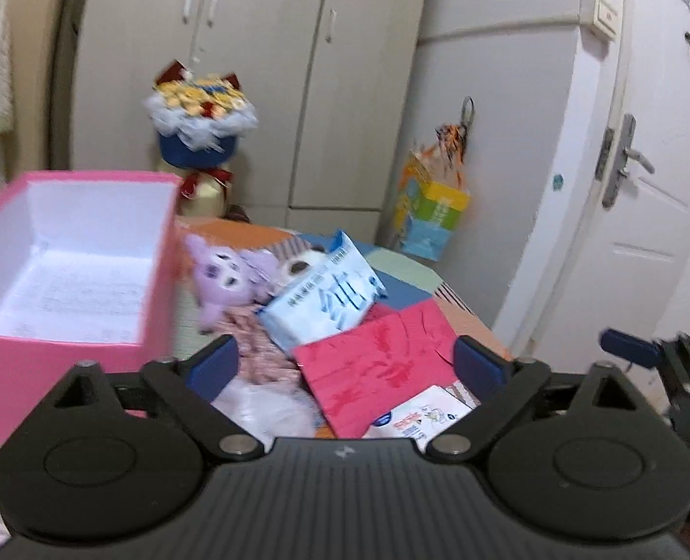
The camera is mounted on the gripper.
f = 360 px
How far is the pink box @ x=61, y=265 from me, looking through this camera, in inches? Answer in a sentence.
From where the picture was taken, the pink box @ x=61, y=265 is about 13.2 in away.
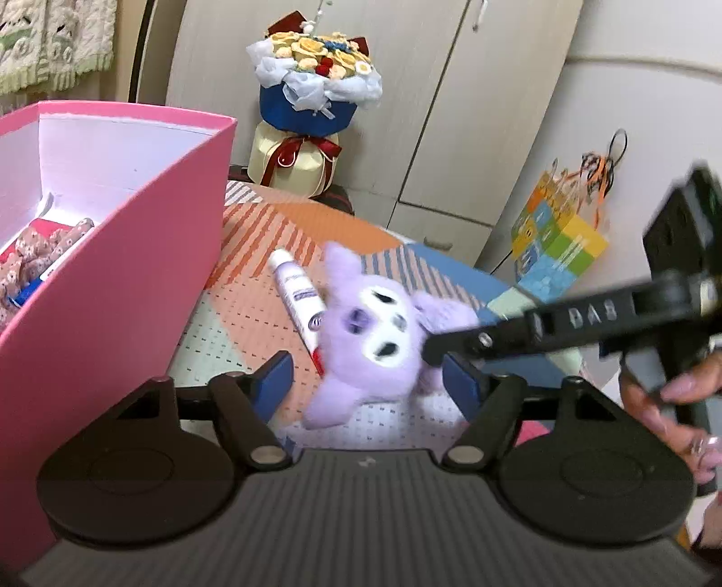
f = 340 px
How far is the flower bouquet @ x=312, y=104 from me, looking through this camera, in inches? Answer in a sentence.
From where the picture was taken, the flower bouquet @ x=312, y=104 is about 20.8 in away.
